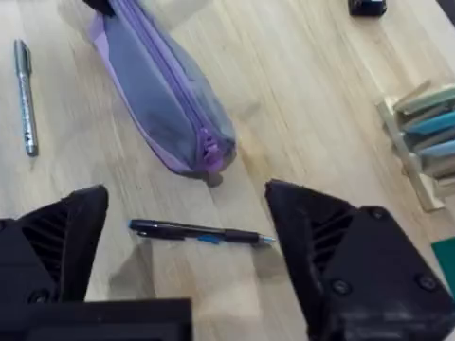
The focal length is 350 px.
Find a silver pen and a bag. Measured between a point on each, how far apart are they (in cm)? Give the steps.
Silver pen: pixel (22, 51), depth ~ 39.6 cm
Bag: pixel (182, 119), depth ~ 29.1 cm
Offset across the image ~ 20.6 cm
Depth offset = 39.6 - 29.1 = 10.5 cm
Total distance = sqrt(offset across the image**2 + depth offset**2) = sqrt(20.6**2 + 10.5**2) = 23.1 cm
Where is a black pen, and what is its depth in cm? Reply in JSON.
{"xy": [150, 228], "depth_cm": 34.1}
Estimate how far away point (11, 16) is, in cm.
42.0
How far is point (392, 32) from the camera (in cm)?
42.3
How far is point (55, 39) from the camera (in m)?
0.411
